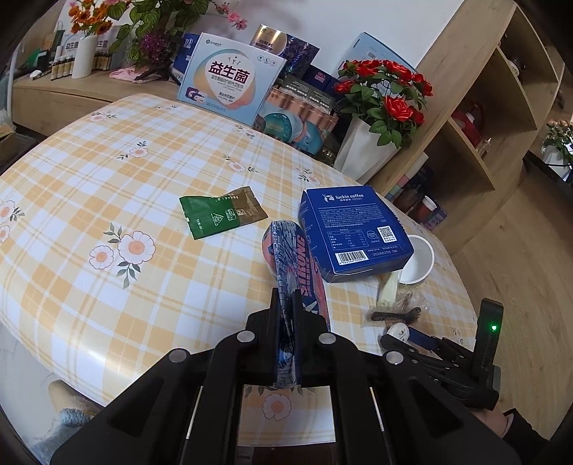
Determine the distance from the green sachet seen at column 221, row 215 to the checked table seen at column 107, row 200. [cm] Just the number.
14.4
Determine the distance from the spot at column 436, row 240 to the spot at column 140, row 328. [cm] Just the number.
91.9
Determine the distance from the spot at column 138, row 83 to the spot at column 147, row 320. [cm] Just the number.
85.3
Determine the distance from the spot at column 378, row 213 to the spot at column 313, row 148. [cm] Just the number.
34.3
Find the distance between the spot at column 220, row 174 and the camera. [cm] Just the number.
32.2
